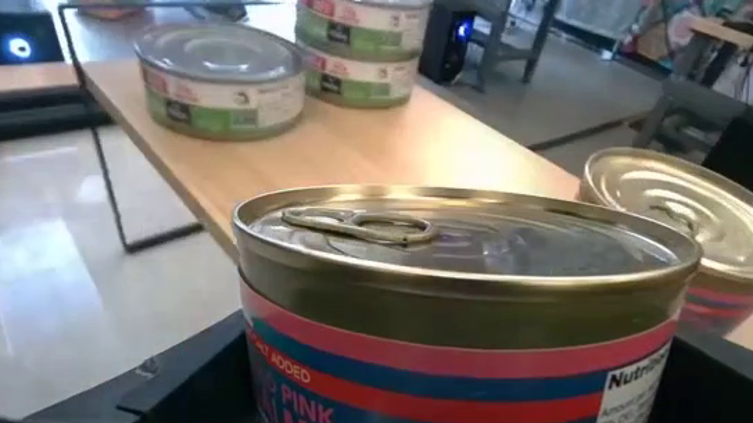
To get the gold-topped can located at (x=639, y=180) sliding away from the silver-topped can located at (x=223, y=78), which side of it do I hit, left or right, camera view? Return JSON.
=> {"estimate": "left"}
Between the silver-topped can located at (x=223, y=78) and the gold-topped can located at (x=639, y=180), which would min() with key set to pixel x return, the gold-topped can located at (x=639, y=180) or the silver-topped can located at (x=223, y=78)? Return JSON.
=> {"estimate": "the silver-topped can"}
